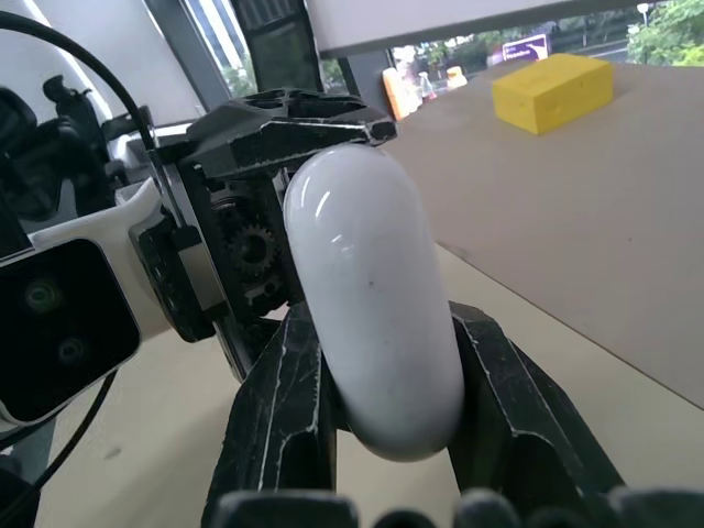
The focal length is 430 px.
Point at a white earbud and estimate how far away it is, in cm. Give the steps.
Pixel: (365, 257)
Opposite edges: (332, 147), (424, 455)
Size in pixels = √((424 − 332)² + (455 − 147)²) = 321 px
Actual size ≈ 5.1 cm
Distance from the camera = focal length × actual size / size in pixels = 430 × 5.1 / 321 = 6.8 cm
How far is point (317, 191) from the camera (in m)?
0.07
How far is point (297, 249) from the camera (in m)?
0.07
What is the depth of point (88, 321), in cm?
12.9
